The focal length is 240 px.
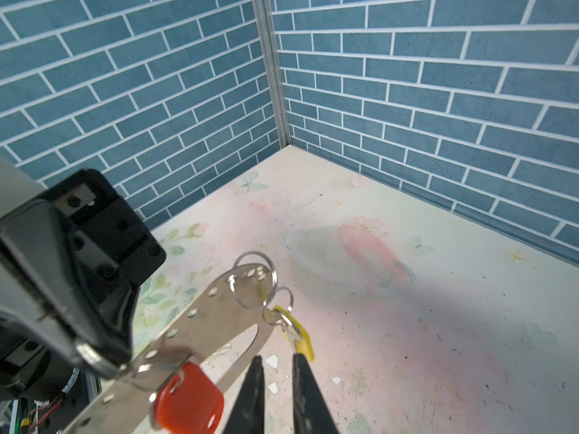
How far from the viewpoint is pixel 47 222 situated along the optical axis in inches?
3.68

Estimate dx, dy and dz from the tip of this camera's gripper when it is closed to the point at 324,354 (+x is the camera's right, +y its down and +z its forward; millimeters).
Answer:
(60, 148, 287)

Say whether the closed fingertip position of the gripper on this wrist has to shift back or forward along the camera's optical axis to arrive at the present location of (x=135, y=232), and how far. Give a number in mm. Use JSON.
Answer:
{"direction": "forward", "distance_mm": 51}

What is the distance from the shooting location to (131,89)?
0.55 meters

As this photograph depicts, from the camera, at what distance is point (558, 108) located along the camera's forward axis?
1.230 feet

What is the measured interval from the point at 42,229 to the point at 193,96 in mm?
650

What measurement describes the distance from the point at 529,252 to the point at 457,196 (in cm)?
15.0

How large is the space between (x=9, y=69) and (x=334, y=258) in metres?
0.68

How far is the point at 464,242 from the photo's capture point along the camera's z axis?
1.595 ft

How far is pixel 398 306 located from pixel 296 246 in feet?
0.72

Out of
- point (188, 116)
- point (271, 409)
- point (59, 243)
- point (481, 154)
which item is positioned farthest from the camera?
point (188, 116)

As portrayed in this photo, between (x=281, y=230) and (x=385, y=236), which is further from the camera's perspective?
(x=281, y=230)

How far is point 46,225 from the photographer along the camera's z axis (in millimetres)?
93

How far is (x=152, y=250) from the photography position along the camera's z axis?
15.0 centimetres

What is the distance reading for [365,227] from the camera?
21.58 inches

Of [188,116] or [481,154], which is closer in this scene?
[481,154]

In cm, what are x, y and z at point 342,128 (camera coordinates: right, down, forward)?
(14.2, -22.4, 69.0)

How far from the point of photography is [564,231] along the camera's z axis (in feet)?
1.45

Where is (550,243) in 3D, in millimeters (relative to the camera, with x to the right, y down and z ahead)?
(465, 44, 464)

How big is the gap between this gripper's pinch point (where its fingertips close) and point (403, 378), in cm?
34.1

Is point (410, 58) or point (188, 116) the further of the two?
point (188, 116)

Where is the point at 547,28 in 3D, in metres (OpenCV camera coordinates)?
(0.331, -0.229, 0.347)

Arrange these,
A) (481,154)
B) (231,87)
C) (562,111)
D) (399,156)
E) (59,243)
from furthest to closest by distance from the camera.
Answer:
(231,87), (399,156), (481,154), (562,111), (59,243)

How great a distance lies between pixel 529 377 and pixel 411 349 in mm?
139

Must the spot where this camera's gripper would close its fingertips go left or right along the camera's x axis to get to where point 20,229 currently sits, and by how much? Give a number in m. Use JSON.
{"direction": "left", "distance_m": 0.099}

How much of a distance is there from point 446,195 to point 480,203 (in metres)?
0.06

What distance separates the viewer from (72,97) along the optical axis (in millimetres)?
488
